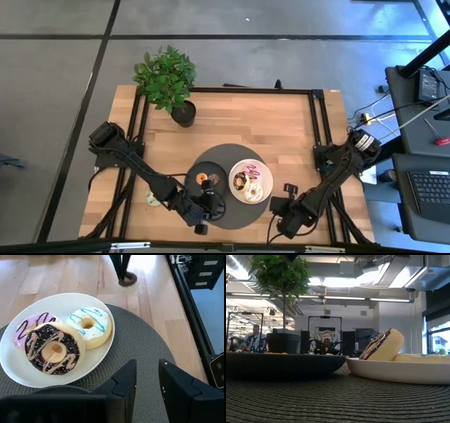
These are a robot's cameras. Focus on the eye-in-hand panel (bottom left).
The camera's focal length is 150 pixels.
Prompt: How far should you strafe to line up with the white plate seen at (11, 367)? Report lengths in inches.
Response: Left 8.1in.

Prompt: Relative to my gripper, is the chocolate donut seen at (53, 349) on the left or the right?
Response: Left.

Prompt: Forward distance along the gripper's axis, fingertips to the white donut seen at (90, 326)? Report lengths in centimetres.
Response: 17.6cm.

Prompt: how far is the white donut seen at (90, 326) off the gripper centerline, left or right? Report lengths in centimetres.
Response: Left 9.3cm.

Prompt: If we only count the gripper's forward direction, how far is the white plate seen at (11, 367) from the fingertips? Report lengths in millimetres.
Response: 112mm.

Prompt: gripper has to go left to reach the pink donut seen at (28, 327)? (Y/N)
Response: Y.

